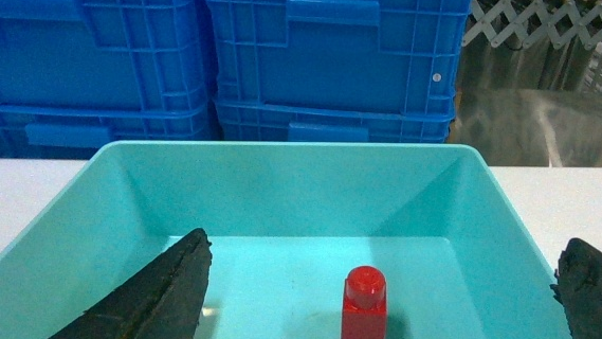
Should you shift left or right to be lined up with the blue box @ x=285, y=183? left
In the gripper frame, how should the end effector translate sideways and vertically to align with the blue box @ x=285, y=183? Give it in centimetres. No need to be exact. 7 left, then 14 down
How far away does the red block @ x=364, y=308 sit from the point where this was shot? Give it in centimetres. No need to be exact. 28
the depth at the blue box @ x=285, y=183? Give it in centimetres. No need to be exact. 38
